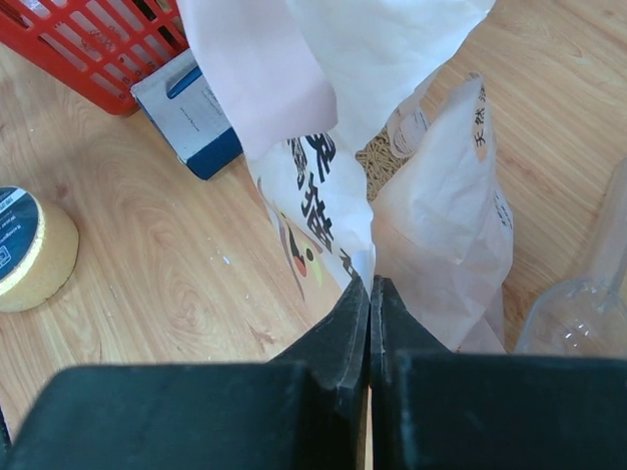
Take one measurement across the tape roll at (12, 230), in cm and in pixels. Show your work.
Real size ≈ 10.6 cm
Opposite edges: (14, 187), (14, 311)
Apparent size = 311 − 187 = 124 px
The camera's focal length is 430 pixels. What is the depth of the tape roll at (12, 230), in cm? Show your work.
Distance = focal length × real size ÷ apparent size = 430 × 10.6 ÷ 124 = 36.8 cm
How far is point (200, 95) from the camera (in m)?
0.377
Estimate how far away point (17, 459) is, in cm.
3.1
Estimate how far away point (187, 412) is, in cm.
3.2
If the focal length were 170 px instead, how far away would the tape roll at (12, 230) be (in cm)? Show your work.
Distance = focal length × real size ÷ apparent size = 170 × 10.6 ÷ 124 = 14.5 cm
